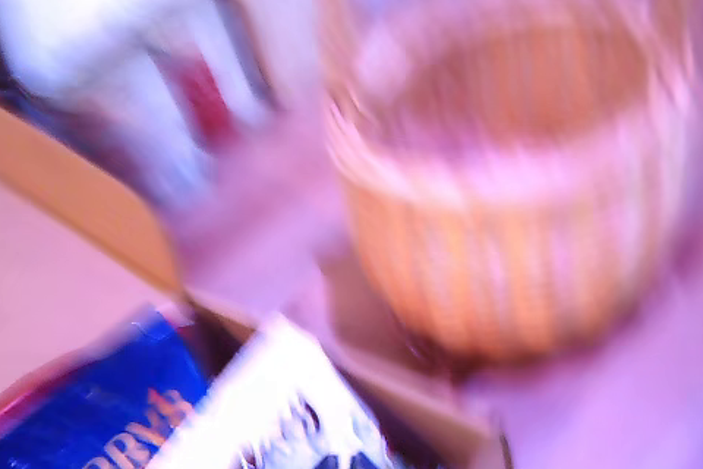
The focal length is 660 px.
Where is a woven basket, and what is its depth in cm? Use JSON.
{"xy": [508, 116], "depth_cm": 46.6}
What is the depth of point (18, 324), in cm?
37.5
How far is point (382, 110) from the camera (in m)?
0.42
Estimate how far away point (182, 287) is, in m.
0.37
